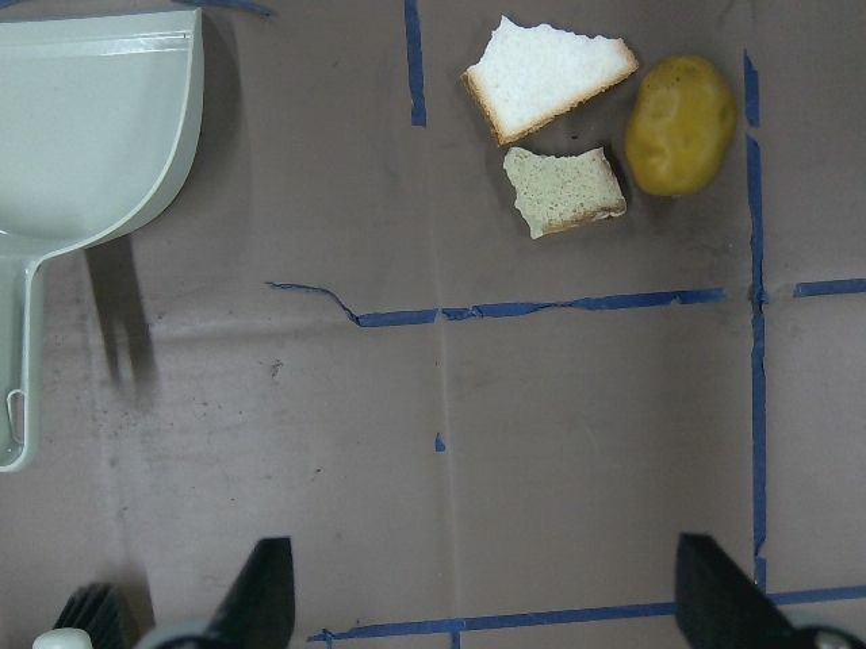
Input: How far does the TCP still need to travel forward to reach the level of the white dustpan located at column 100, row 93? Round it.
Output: About 0.30 m
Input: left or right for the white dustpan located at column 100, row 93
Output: Left
